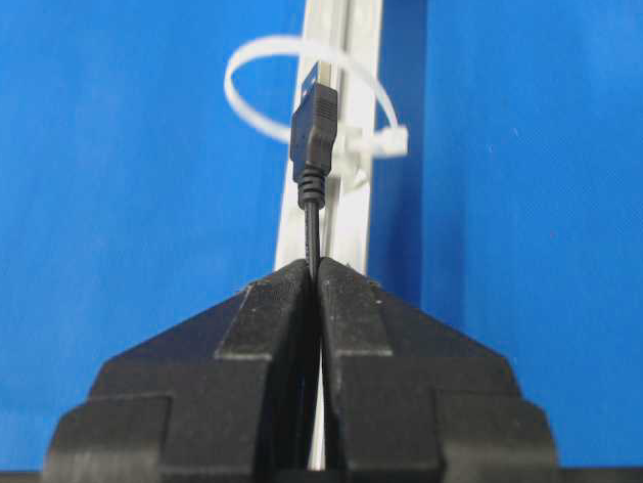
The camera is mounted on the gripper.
1. What's the straight distance from the spot at [538, 307] over to the spot at [175, 445] in cm?
18.3 cm
2. What's the straight distance from the spot at [174, 60] over to the spot at [227, 27] in cm?
2.8 cm
3. What's the straight distance from the spot at [152, 364] over to the spot at [335, 107] in cm?
9.0 cm
4. Looking at this photo, what's the depth of the spot at [175, 445] in cm?
7.7 cm
5. Which of these is closer to the viewer: the spot at [335, 107] or the spot at [174, 60]?
The spot at [335, 107]
